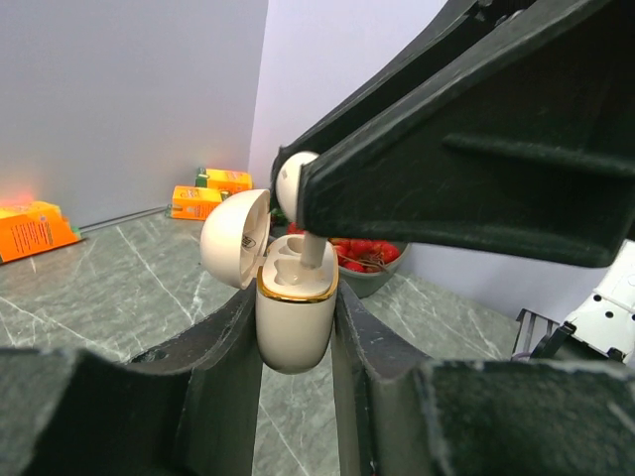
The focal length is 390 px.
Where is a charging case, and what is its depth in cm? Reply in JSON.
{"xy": [296, 297], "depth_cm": 10.0}
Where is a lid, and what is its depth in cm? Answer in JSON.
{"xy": [234, 233], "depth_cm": 10.0}
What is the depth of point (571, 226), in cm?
9.6
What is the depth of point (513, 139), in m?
0.085
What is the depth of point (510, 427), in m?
0.031
